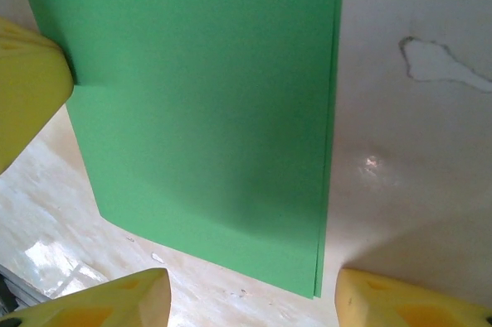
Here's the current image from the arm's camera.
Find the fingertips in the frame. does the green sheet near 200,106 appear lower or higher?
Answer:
higher
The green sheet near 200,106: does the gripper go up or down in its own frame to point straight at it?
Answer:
up
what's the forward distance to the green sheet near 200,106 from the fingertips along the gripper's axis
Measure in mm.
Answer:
17 mm
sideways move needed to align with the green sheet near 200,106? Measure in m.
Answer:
left by 0.014 m
